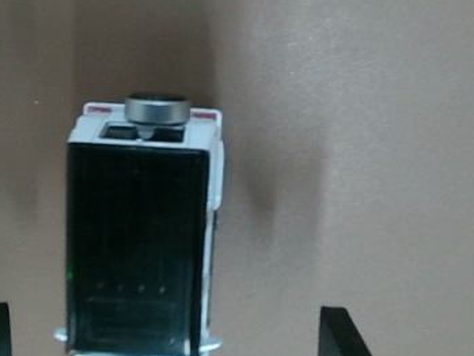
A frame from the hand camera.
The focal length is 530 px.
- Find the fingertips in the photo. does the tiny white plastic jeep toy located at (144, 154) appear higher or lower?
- Higher
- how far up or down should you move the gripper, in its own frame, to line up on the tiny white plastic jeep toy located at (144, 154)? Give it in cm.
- Up 5.3 centimetres
